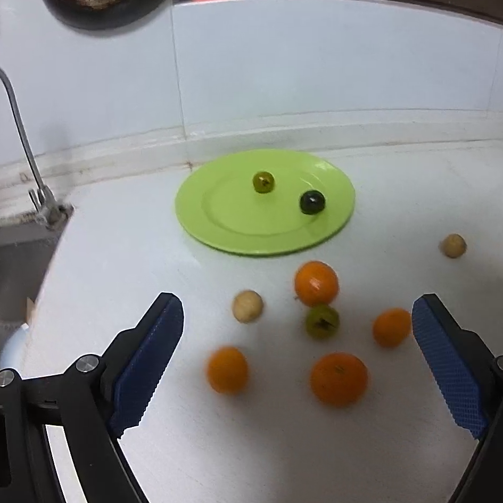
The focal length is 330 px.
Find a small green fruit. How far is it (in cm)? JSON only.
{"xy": [323, 319], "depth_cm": 24.4}
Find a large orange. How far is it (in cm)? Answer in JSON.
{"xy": [338, 377], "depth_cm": 19.6}
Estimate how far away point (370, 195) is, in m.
0.43
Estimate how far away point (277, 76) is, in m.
0.46
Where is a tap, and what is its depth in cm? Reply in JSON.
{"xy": [51, 211], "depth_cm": 37.4}
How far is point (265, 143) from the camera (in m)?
0.50
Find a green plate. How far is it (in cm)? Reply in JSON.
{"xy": [220, 209], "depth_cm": 38.7}
